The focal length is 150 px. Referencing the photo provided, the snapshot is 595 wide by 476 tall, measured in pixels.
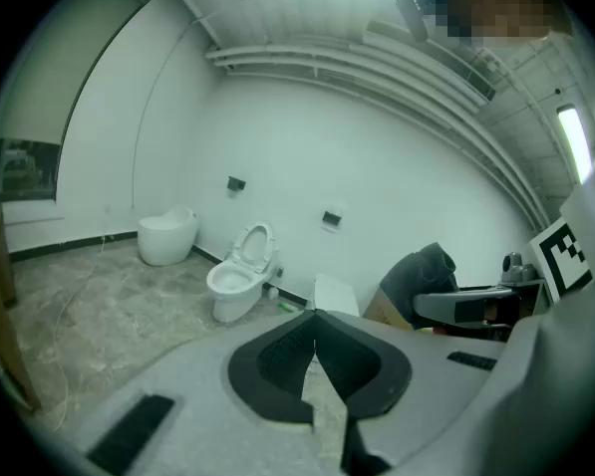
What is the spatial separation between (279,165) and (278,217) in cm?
57.9

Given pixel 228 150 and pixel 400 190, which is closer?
pixel 400 190

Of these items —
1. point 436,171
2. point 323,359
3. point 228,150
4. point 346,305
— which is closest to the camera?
point 323,359

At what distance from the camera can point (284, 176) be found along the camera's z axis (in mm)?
1582

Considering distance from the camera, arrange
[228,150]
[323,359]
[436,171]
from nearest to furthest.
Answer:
[323,359] → [436,171] → [228,150]

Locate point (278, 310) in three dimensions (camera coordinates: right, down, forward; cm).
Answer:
(-20.6, 76.1, 150.5)

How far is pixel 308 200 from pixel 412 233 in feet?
3.98

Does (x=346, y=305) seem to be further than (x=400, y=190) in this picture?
No

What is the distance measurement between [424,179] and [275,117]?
6.085 ft

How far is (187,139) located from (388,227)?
2.90 meters

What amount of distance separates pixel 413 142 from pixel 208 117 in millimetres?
2662

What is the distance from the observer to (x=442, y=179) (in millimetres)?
1240

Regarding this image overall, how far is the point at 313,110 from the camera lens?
1.40 metres

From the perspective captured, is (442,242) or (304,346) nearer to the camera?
(304,346)

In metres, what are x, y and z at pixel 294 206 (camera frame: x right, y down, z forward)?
(-0.034, -0.340, 1.612)

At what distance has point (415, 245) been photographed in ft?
4.66

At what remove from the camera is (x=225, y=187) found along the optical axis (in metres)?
1.72

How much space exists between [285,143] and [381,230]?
1424 millimetres

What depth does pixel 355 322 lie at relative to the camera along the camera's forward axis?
87 millimetres

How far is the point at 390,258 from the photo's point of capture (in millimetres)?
1498

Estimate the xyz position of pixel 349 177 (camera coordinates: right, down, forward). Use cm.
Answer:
(53.8, -63.7, 146.3)

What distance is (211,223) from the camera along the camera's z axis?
71.82 inches

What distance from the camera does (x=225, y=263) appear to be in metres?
1.22
